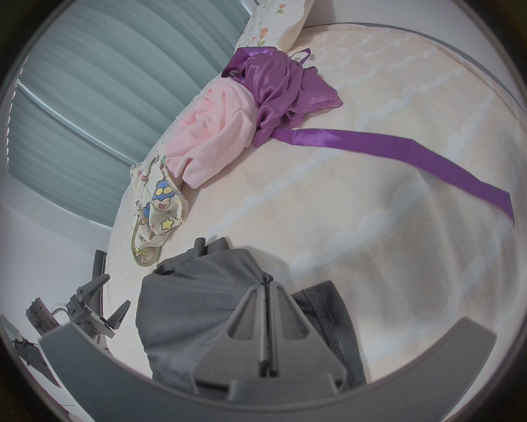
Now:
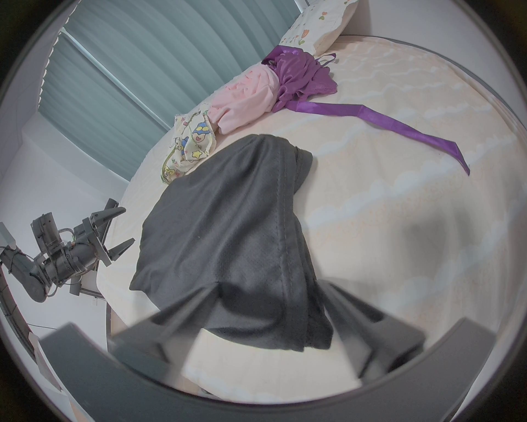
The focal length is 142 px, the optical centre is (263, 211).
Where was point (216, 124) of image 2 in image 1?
[181, 178]
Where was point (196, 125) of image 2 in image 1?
[154, 187]
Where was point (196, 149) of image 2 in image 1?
[165, 218]
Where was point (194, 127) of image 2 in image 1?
[153, 189]
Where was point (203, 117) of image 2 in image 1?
[161, 170]
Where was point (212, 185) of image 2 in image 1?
[202, 289]
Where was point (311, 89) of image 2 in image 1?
[306, 106]
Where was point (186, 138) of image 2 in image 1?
[148, 204]
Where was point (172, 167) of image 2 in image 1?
[142, 246]
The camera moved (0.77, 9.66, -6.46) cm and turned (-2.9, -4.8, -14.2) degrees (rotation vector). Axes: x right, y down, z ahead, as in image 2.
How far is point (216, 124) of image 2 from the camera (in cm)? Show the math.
Match in image 1: (181, 178)
Lens distortion: too large to triangulate
Depth ≈ 26.3 cm
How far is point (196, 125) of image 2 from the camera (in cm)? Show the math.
Match in image 1: (154, 187)
Lens distortion: too large to triangulate
Depth ≈ 25.9 cm
